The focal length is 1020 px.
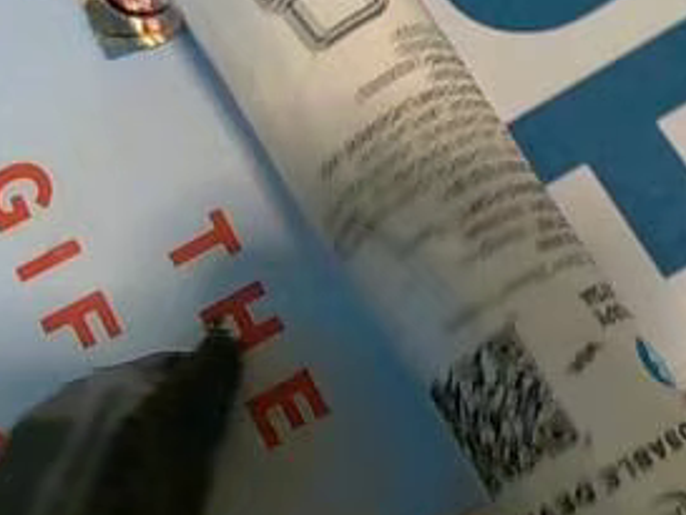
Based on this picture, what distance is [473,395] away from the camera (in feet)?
0.290

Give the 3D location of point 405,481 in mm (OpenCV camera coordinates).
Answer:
(6, 23, 103)

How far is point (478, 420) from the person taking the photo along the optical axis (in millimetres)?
88

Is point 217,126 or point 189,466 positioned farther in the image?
point 217,126

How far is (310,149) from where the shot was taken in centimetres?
10.3

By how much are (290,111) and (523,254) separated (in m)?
0.029

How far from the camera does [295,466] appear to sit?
0.105m

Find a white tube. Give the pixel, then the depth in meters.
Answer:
(400, 174), 0.096 meters

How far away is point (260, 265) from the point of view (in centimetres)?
11.3

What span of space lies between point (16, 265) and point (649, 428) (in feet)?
0.237

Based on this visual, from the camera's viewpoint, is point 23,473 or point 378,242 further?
point 378,242

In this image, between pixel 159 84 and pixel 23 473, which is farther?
pixel 159 84

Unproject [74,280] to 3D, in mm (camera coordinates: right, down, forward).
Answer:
(-30, 3, 115)

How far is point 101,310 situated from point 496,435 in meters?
0.049

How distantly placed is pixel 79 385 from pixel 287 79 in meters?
0.039

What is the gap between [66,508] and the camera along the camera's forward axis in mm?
67

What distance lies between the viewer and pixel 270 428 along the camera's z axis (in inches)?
4.22

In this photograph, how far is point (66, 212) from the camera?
118 mm
